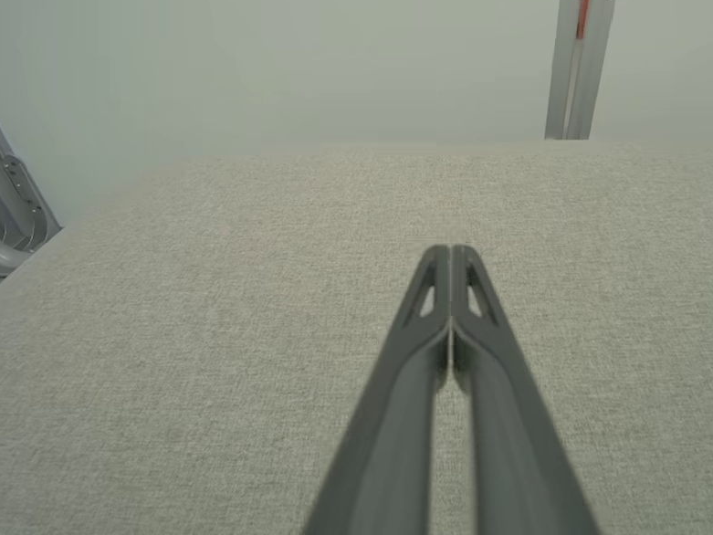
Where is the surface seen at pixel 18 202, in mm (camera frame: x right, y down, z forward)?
(-651, -131, 963)

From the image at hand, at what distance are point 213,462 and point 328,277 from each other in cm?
11.8

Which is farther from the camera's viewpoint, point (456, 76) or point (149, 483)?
point (456, 76)

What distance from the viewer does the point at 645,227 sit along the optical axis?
278 millimetres

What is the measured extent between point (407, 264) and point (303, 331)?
0.253 ft

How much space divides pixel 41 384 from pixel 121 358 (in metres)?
0.04

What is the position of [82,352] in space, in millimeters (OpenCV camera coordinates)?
(-150, 46, 277)

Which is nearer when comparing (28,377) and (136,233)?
(28,377)

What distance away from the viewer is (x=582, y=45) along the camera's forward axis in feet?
2.00

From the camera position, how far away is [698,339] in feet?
0.68

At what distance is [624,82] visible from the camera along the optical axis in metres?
0.62

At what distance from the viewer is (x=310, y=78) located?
72.5 centimetres

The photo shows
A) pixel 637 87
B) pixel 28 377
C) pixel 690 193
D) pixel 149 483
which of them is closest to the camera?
pixel 149 483

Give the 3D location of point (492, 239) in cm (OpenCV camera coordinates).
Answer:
(9.3, -2.0, 29.3)

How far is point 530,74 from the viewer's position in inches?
25.81

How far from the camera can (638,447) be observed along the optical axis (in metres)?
0.18

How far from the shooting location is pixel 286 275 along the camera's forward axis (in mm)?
299

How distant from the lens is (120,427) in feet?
0.77

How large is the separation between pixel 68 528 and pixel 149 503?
32mm

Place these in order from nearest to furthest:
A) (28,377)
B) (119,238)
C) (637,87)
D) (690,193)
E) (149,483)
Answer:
(149,483) < (28,377) < (690,193) < (119,238) < (637,87)

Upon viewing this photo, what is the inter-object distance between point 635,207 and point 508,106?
1.504 feet

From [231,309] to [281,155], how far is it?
232 mm

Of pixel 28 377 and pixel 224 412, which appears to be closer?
pixel 224 412
